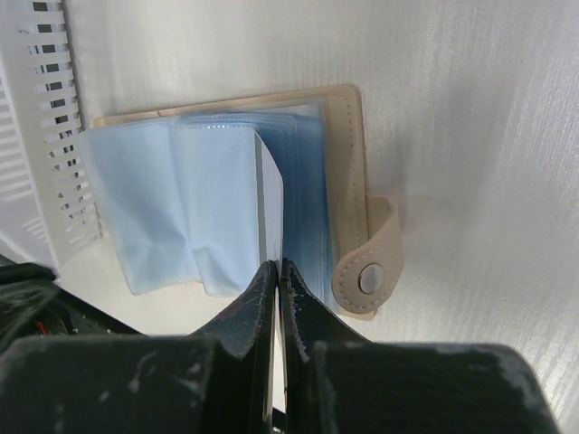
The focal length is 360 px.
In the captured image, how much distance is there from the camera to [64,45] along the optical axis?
19.5cm

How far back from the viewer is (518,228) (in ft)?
0.38

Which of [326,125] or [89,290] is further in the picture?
[89,290]

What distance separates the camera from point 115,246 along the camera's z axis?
207mm

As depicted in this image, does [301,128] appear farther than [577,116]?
Yes

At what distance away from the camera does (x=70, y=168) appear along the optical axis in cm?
22.7

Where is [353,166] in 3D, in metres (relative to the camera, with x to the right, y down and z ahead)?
(0.024, -0.020, 0.135)

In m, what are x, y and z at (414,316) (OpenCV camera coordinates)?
(0.053, 0.041, 0.150)

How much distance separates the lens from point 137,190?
19.2 centimetres

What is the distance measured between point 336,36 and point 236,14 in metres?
0.04

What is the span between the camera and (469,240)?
0.12 meters

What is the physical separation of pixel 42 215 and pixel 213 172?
0.13 m

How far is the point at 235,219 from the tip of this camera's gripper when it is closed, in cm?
3.9

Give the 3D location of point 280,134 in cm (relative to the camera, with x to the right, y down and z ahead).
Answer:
(-0.4, -3.4, 14.0)

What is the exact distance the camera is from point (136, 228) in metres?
0.20

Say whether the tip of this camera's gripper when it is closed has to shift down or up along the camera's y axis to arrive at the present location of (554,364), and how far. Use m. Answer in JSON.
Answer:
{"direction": "down", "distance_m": 0.033}

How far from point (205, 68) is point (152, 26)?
0.04 metres

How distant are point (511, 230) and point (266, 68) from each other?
10.7 centimetres

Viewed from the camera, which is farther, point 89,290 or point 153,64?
point 89,290

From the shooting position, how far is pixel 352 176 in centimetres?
13.7

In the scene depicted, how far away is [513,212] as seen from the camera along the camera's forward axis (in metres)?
0.11

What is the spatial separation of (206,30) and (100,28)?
0.07m

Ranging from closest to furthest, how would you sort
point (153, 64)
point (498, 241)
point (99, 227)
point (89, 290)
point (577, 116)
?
1. point (577, 116)
2. point (498, 241)
3. point (153, 64)
4. point (99, 227)
5. point (89, 290)

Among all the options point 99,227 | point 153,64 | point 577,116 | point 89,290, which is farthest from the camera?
point 89,290

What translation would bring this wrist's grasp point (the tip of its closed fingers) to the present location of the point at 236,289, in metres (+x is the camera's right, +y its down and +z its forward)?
(-0.026, 0.018, 0.047)

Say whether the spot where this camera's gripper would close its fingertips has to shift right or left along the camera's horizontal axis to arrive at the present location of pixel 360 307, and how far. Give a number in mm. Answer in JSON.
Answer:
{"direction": "right", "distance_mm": 27}

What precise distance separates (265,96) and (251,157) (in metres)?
0.03
